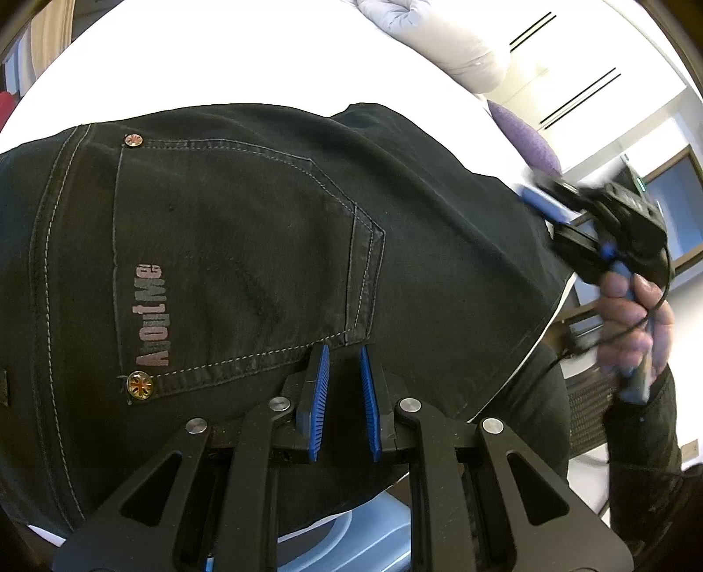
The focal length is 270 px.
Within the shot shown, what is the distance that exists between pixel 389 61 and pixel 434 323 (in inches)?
29.30

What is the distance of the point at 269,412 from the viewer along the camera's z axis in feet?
0.238

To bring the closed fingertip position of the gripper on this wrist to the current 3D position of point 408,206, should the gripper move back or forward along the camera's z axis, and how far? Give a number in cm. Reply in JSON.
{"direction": "forward", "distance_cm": 5.1}

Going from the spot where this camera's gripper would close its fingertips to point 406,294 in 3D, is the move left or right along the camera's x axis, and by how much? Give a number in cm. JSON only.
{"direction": "right", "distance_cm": 3.4}

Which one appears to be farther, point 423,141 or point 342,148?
point 423,141

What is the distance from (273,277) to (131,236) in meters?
0.069

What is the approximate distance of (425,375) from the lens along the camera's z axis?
14.5 centimetres

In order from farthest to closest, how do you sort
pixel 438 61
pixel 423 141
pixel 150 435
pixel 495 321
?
pixel 438 61
pixel 423 141
pixel 495 321
pixel 150 435

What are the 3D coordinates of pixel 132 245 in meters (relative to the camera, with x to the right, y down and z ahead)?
(-0.089, -0.017, 0.085)

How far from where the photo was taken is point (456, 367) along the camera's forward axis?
0.153 metres

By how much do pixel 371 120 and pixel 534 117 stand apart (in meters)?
2.620

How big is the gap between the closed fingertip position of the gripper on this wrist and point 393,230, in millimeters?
84

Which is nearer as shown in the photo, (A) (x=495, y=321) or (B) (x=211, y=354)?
(B) (x=211, y=354)

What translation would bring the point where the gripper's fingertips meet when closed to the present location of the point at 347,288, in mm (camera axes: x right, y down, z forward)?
(0, -33, 8)

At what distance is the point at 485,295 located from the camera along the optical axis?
0.176 meters

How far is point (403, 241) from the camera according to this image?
16.9cm

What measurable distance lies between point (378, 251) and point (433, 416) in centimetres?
10.3

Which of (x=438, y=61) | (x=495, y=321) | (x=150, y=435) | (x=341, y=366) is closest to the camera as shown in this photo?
(x=150, y=435)

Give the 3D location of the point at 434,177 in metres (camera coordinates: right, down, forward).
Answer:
(0.077, -0.097, 0.222)

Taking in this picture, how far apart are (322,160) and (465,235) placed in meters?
0.117

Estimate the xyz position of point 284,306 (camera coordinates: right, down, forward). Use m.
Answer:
(-0.028, 0.009, 0.120)

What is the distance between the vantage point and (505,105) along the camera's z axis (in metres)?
1.827

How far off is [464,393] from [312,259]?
120 millimetres

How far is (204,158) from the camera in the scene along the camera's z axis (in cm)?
11.8

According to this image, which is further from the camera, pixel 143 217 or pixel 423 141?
pixel 423 141

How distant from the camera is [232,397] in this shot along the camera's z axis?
9.5 cm

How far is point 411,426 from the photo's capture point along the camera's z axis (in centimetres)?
7.1
